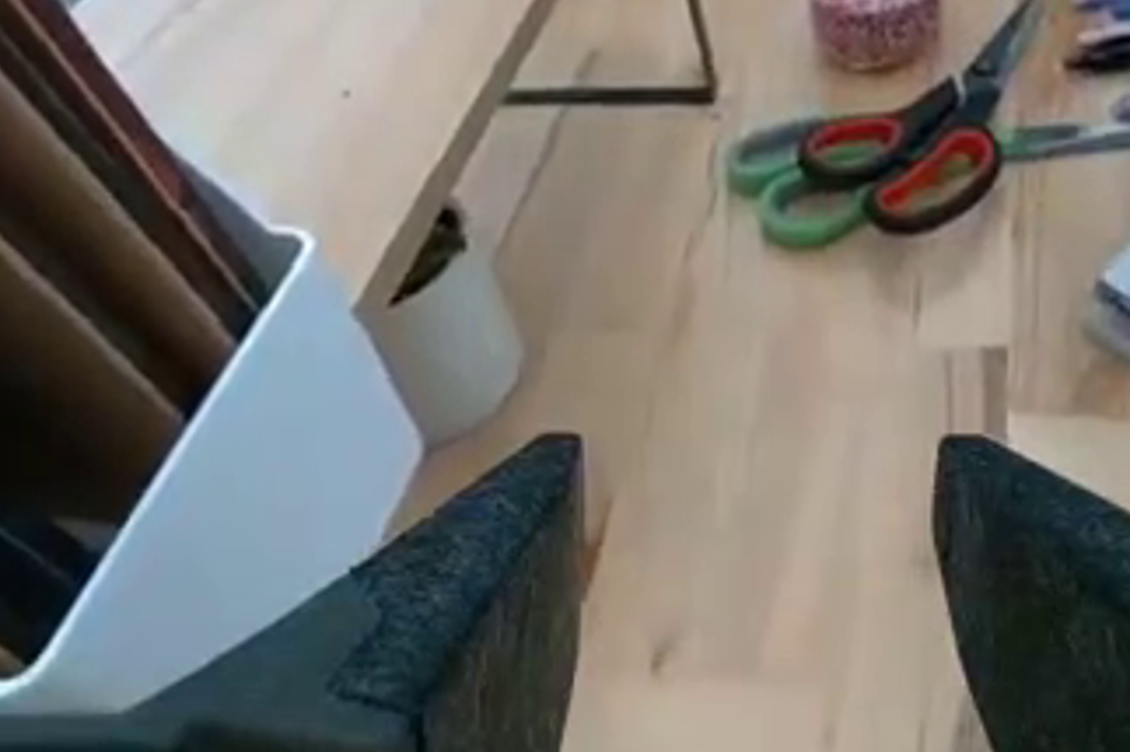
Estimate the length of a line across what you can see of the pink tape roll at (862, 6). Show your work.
True size ≈ 5.7 cm
Edges: (813, 6), (939, 6)
Size in the image = 939 − 813 = 126 px
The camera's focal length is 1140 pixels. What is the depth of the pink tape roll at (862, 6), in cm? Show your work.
Distance = focal length × true size / size in the image = 1140 × 5.7 / 126 = 51.6 cm
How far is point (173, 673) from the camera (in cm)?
18.1
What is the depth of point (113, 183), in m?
0.182
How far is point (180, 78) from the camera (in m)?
0.382
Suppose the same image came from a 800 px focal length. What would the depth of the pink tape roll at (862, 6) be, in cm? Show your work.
Distance = focal length × true size / size in the image = 800 × 5.7 / 126 = 36.2 cm
